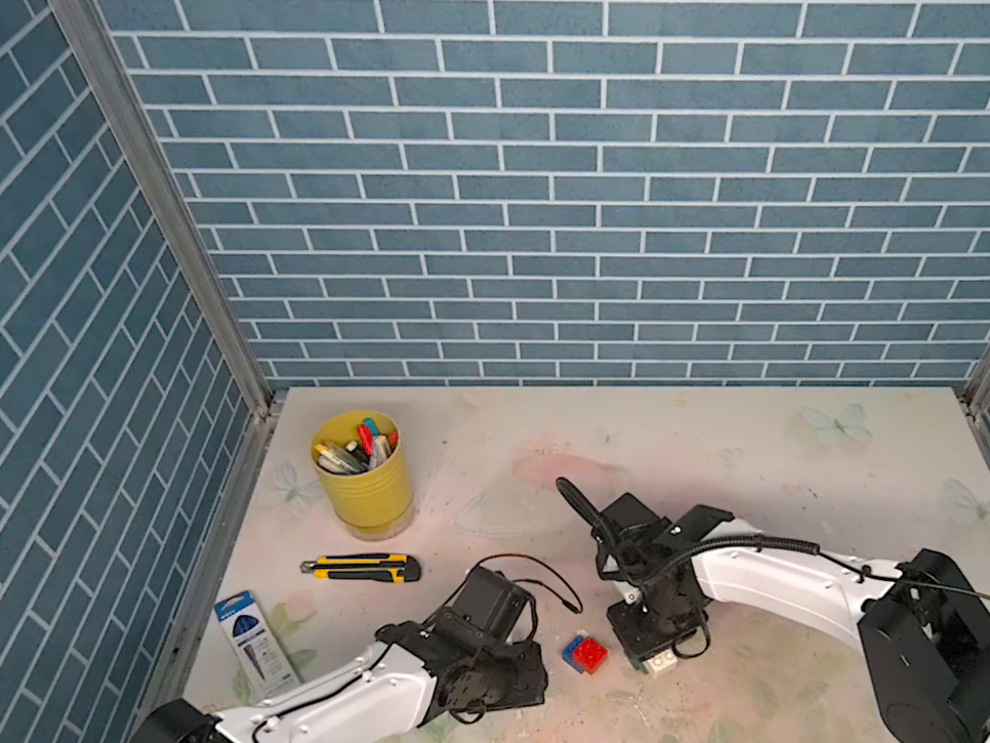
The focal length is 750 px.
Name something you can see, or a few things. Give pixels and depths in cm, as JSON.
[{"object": "yellow black utility knife", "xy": [397, 568], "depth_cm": 100.9}, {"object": "yellow pen cup", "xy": [360, 456], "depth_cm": 101.0}]
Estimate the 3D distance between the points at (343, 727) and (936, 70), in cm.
92.9
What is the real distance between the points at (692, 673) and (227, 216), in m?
0.857
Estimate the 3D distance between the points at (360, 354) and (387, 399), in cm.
8.3
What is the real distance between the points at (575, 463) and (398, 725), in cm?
59.8
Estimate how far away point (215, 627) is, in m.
0.963
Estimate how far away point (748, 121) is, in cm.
91.8
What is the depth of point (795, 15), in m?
0.826
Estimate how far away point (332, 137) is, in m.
0.937
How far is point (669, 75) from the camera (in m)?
0.876
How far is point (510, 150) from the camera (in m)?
0.951
